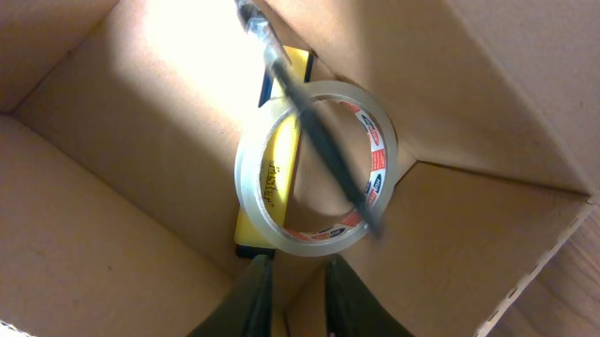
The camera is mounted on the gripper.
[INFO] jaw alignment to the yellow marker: Left: 1.1 centimeters, up: 0.7 centimeters
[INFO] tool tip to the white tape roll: 7.5 centimeters
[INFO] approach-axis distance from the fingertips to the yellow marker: 7.7 centimeters
